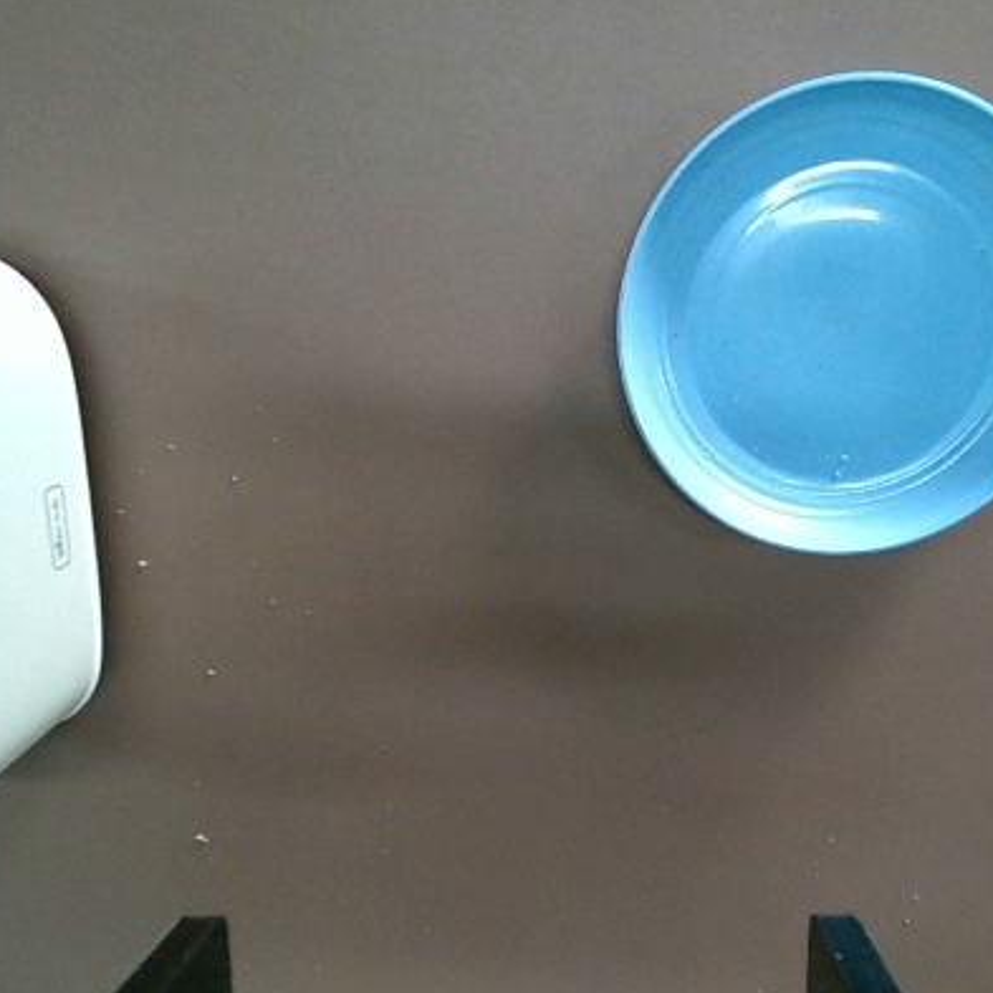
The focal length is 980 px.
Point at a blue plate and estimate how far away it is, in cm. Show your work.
Location: (855, 329)
Endpoints: (856, 74), (856, 552)
Apparent size = 552 - 74 = 478 px
Physical size ≈ 19.7 cm
Depth = focal length · physical size / apparent size = 980 · 19.7 / 478 = 40.4 cm
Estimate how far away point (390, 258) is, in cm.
43.1
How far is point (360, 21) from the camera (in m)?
0.401
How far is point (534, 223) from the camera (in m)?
0.425
